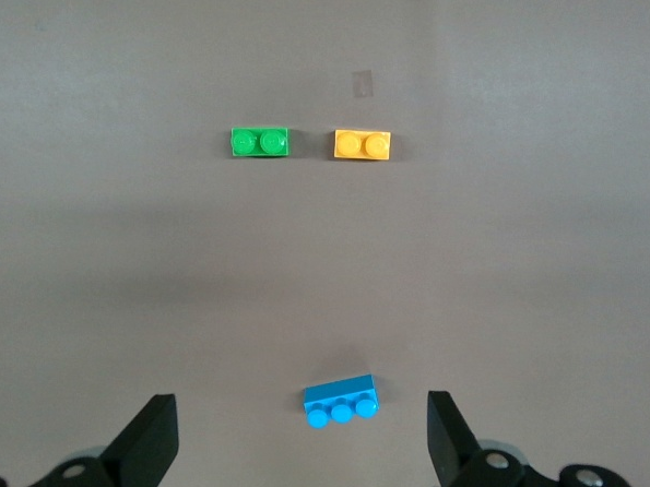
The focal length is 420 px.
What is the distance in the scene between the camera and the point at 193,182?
0.522m

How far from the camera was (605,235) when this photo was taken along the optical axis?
53.6 centimetres

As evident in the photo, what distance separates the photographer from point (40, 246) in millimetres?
539

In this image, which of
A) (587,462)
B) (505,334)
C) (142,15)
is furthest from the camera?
(587,462)

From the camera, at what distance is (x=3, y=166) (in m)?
0.517

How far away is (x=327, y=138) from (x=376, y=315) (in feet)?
0.776

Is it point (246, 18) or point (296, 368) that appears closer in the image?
point (246, 18)

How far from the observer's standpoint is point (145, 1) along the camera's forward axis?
0.476 metres

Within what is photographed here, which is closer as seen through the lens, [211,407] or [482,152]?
[482,152]

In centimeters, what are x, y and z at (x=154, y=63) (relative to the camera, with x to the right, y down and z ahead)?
(-19.8, -20.9, 49.1)

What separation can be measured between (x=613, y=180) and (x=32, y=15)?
0.717 metres

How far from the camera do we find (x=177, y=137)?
0.510 metres

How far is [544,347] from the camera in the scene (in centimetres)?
57.1

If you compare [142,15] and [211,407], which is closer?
[142,15]

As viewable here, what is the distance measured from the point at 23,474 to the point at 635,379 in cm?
87.9

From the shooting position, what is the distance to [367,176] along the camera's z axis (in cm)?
52.0

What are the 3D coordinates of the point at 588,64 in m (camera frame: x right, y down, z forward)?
(0.312, -0.211, 0.490)

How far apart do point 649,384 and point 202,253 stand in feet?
2.098

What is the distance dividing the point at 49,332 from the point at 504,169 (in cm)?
62.6

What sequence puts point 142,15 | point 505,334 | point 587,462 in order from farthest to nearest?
point 587,462 → point 505,334 → point 142,15

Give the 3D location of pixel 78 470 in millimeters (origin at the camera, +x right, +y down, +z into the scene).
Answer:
(-61, 56, 106)

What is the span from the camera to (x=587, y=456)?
61.1 cm

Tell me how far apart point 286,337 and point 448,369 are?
0.740 feet
